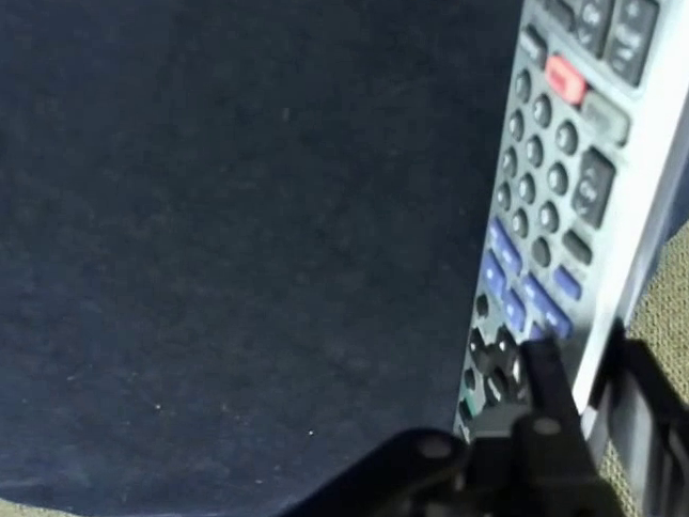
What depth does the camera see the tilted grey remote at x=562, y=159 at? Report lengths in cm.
14.7
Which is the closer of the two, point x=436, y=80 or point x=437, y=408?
point x=436, y=80
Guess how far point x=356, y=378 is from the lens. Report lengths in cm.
22.0
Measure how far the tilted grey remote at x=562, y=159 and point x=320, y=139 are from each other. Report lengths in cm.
6.2
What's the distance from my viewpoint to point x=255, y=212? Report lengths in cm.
19.7
